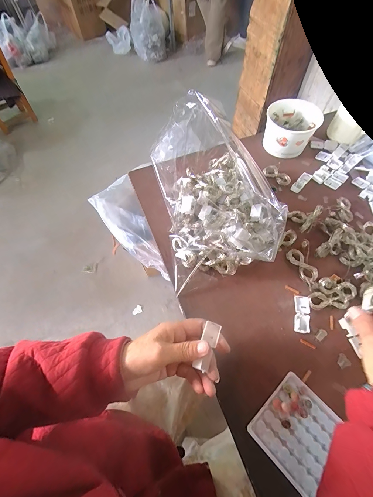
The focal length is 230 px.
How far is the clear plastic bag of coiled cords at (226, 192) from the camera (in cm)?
44.1
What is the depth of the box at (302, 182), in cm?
48.8
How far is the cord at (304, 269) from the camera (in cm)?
39.0
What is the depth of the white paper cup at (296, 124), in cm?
51.3
